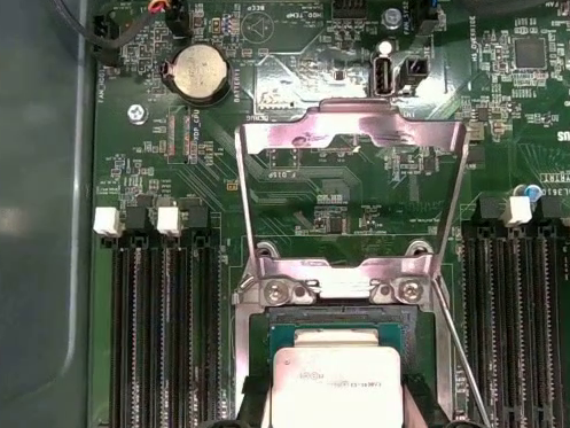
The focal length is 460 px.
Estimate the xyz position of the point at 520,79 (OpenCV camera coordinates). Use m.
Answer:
(0.088, -0.050, 0.163)

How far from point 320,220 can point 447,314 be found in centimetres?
5.6

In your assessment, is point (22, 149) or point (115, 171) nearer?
point (22, 149)

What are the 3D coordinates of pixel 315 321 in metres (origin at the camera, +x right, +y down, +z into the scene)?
(0.011, 0.037, 0.157)

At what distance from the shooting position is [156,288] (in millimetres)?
163

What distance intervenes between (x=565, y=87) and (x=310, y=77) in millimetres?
96

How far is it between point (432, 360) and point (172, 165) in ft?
0.381

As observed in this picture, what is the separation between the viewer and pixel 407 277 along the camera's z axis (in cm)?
15.8

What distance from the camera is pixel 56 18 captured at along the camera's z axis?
0.151 meters

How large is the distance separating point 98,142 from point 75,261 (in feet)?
0.143

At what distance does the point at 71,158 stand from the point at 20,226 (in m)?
0.036

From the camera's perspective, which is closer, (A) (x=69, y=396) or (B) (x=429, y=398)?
(B) (x=429, y=398)

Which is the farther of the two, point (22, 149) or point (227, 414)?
point (227, 414)

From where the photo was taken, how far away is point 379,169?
0.164 m

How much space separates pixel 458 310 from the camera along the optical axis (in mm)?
158

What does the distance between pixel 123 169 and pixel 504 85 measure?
144 mm

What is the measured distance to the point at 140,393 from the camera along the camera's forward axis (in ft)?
0.532

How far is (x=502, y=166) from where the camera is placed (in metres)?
0.162

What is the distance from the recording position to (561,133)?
0.161 m

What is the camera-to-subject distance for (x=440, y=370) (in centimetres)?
15.7

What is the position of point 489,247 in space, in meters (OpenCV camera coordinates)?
(0.072, 0.012, 0.157)
